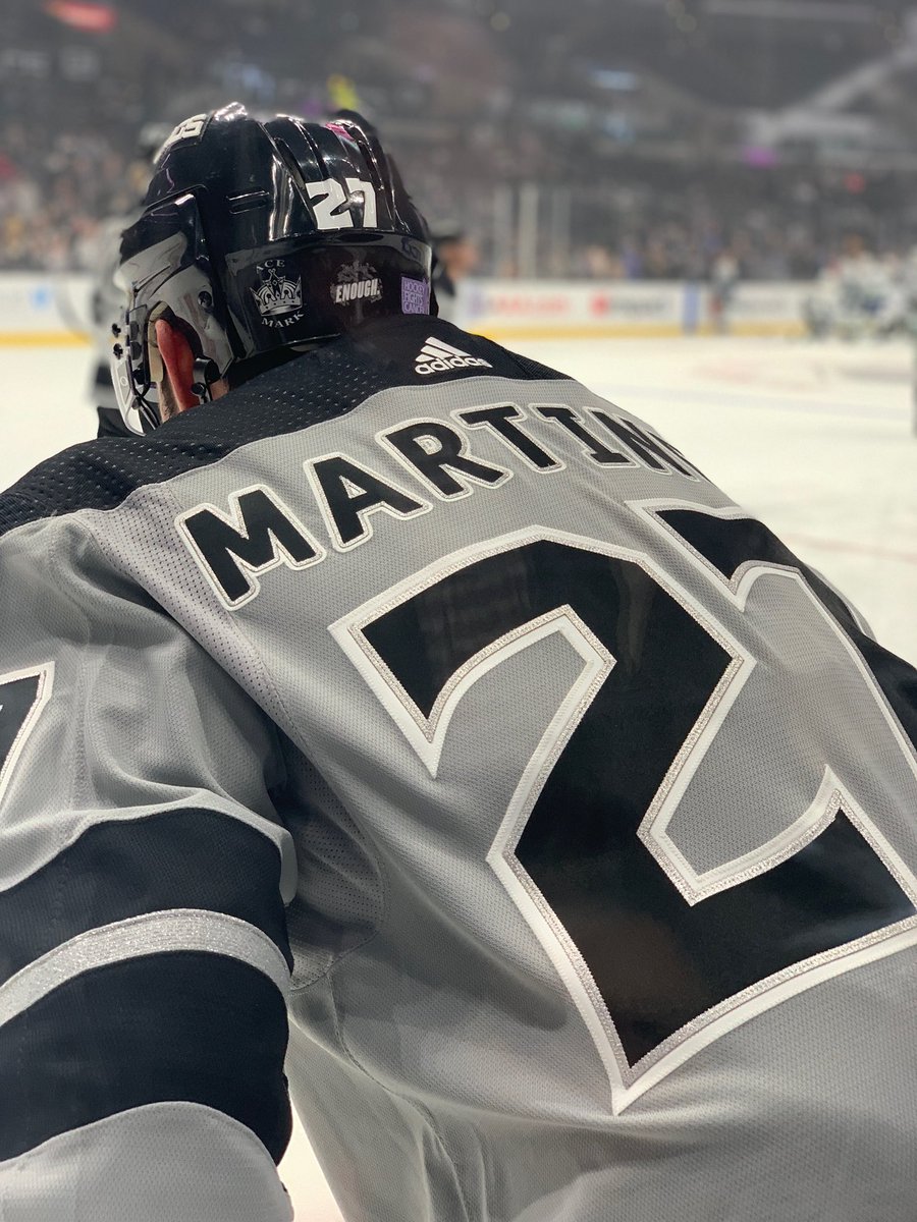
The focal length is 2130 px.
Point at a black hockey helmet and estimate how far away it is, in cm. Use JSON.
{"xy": [263, 244], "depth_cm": 150.5}
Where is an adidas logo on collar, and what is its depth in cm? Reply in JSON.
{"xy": [444, 358], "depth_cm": 144.9}
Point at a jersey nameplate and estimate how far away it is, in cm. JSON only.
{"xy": [411, 490], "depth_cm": 133.4}
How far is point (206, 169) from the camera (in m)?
1.530
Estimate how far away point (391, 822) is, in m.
1.262
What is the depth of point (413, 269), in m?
1.574
